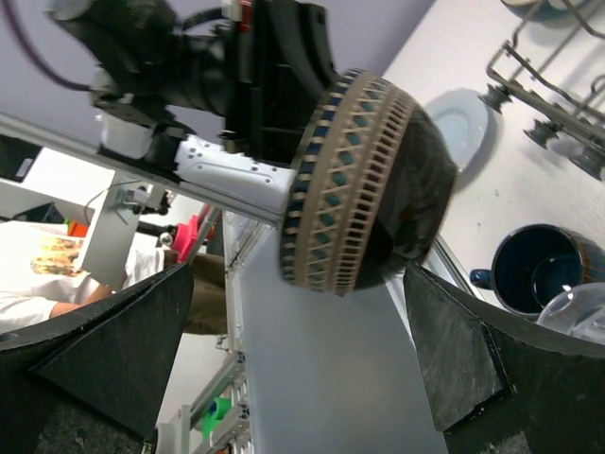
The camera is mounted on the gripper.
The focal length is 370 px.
### Measured horizontally, which side edge of the photo is a longer distance from the blue mug @ (543,259): left or right?
Left

### After turning this image 90 degrees to the right, is the dish rack @ (572,123) in the top or bottom half?
Bottom

